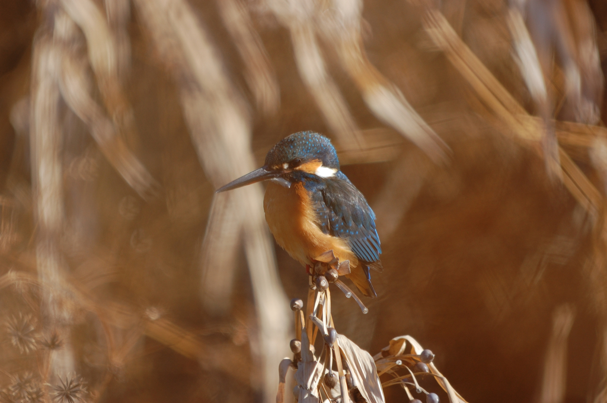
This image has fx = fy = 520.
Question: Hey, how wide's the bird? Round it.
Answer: Around 6 cm.

